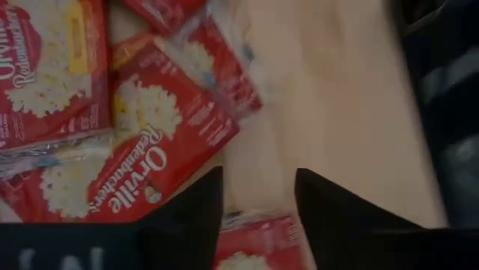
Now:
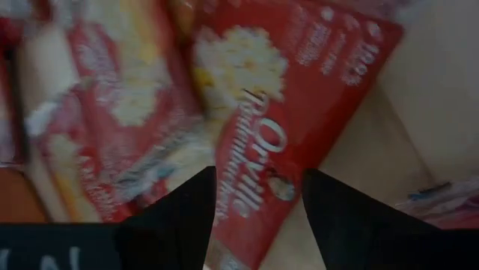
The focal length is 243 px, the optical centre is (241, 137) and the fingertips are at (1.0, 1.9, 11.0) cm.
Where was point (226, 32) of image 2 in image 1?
[151, 85]
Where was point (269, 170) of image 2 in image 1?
[147, 181]
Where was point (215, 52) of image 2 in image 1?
[136, 93]
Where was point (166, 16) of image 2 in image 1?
[106, 49]
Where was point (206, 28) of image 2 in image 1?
[137, 76]
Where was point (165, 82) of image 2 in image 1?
[86, 94]
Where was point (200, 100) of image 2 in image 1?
[112, 119]
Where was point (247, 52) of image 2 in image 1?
[159, 103]
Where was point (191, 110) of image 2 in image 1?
[105, 123]
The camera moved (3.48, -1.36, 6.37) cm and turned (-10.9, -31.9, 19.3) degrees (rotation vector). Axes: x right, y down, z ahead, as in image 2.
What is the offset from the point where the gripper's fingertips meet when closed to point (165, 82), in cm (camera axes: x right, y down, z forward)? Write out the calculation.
In image 1: (86, 94)
Lens distortion: small
Without the rotation = (86, 94) rotated by (10.9, 31.9, -19.3) degrees = (223, 82)
Shift in x = 223 - 165 = 58 px
Pixels from centre = 223 - 241 = -18 px
Depth = (focal length * move right - pixels from centre * move ahead) / shift = (243 * 3.48 - (-18) * 6.37) / 58 = (845.64 - (-114.66)) / 58 = 960.3 / 58 = 16.6 cm
Right of the camera = (x - centre x) * depth / focal length = (165 - 241) * 16.6 / 243 = -5.2 cm
Down from the camera = (y - centre y) * depth / focal length = (82 - 137) * 16.6 / 243 = -3.8 cm
Offset = (right, down, depth) - fingertips = (-5.2, -3.8, 16.6) - (1.0, 1.9, 11.0) = (-6.2, -5.7, 5.6) cm
Between the fingers? no
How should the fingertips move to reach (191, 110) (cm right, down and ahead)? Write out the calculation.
In image 1: (105, 123)
Lens distortion: small
Without the rotation = (105, 123) rotated by (10.9, 31.9, -19.3) degrees = (245, 100)
Shift in x = 245 - 191 = 54 px
Pixels from centre = 245 - 241 = 4 px
Depth = (focal length * move right - pixels from centre * move ahead) / shift = (243 * 3.48 - 4 * 6.37) / 54 = (845.64 - 25.48) / 54 = 820.16 / 54 = 15.2 cm
Right of the camera = (x - centre x) * depth / focal length = (191 - 241) * 15.2 / 243 = -3.1 cm
Down from the camera = (y - centre y) * depth / focal length = (110 - 137) * 15.2 / 243 = -1.7 cm
Offset = (right, down, depth) - fingertips = (-3.1, -1.7, 15.2) - (1.0, 1.9, 11.0) = (-4.1, -3.6, 4.2) cm
Between the fingers? no
